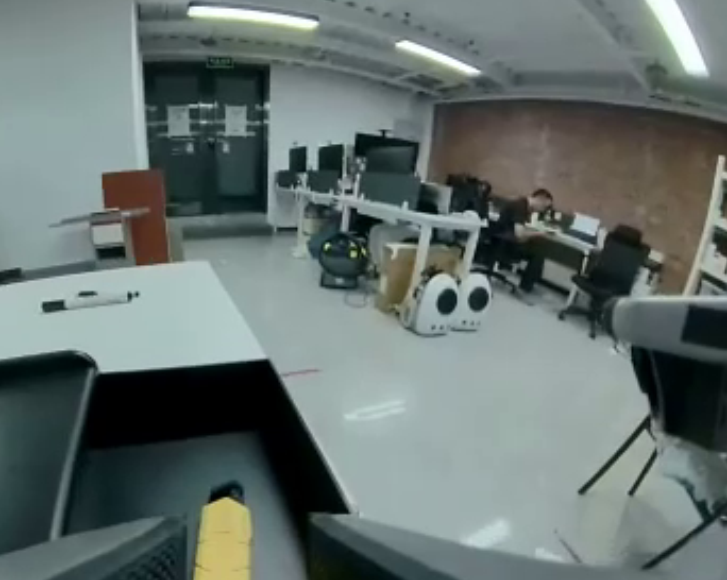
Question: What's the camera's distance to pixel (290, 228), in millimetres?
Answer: 5519 mm

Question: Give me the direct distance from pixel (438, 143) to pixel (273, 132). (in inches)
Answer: 124.4 in

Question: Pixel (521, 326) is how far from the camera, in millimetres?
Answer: 3027 mm

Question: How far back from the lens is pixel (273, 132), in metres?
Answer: 4.940 m

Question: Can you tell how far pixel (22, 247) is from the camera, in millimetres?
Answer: 1622 mm

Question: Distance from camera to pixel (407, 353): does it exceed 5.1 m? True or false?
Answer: False

